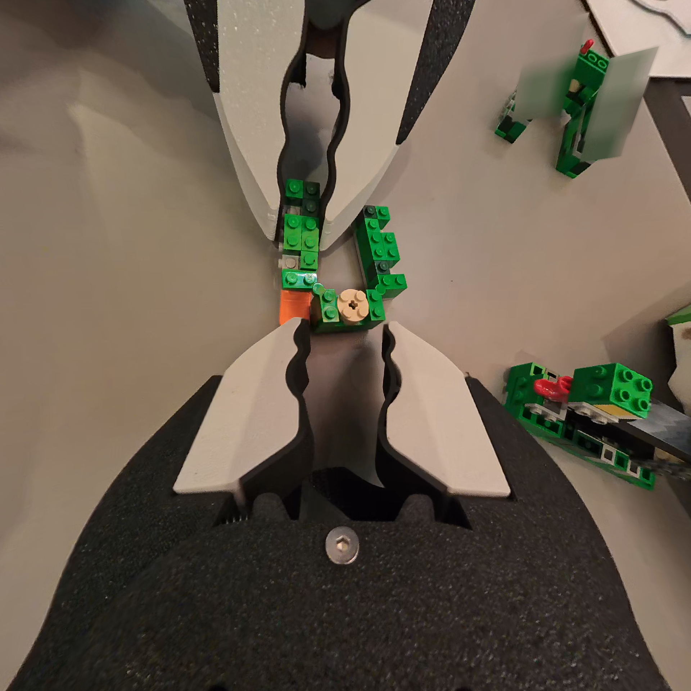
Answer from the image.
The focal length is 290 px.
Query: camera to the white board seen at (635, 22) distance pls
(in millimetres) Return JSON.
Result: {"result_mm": 267}
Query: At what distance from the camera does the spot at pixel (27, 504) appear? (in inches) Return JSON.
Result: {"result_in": 4.5}
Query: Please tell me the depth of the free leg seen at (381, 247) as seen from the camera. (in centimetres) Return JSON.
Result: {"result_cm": 15.1}
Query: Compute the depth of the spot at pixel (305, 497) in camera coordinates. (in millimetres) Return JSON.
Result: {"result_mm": 134}
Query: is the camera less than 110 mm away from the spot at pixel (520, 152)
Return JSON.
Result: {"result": false}
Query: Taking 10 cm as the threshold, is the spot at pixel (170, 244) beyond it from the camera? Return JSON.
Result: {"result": true}
